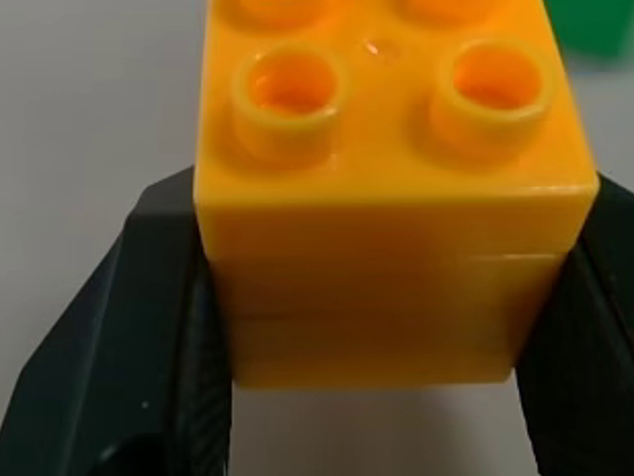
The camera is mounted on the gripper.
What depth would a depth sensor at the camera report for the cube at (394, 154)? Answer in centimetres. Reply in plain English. The cube at (394, 154) lies at roughly 6.9 centimeters from the camera.
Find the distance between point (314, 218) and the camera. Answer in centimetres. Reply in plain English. The scene depth at point (314, 218) is 6.9 centimeters.
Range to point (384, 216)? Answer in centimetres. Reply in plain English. By my estimate, point (384, 216) is 6.9 centimeters from the camera.
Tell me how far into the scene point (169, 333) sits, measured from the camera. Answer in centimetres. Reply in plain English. Relative to the camera, point (169, 333) sits at a depth of 6.6 centimeters.
